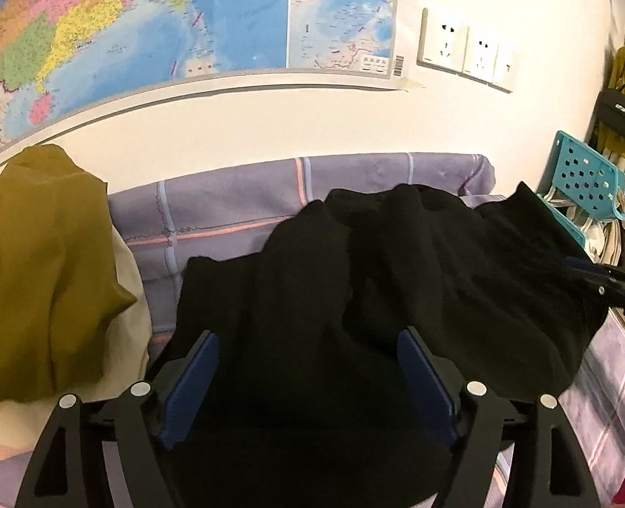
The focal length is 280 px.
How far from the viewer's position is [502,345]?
0.17 meters

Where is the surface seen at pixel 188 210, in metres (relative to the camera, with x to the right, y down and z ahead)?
(-0.141, -0.051, 0.290)

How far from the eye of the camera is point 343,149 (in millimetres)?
341

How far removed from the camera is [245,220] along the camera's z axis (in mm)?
309

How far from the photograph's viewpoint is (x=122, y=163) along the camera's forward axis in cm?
24.3

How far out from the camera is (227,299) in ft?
0.61

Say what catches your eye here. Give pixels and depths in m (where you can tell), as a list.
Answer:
- purple checked sheet (225, 206): 0.305 m
- map (147, 24)
- mustard garment (30, 265)
- black garment (351, 292): 0.190 m
- teal basket (586, 179)

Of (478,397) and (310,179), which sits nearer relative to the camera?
(478,397)

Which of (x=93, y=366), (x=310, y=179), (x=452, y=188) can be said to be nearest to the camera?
(x=93, y=366)

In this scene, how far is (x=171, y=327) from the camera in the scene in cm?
19.5

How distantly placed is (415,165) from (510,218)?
0.526ft

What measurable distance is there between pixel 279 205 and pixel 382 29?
25.9 centimetres

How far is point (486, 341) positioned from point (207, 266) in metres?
0.23

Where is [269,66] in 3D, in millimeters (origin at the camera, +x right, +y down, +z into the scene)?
(-44, -198, 240)

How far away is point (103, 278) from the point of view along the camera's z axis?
0.13m

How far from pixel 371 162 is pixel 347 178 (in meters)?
0.04

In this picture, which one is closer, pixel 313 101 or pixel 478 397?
pixel 478 397

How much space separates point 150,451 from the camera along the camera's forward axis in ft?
0.14
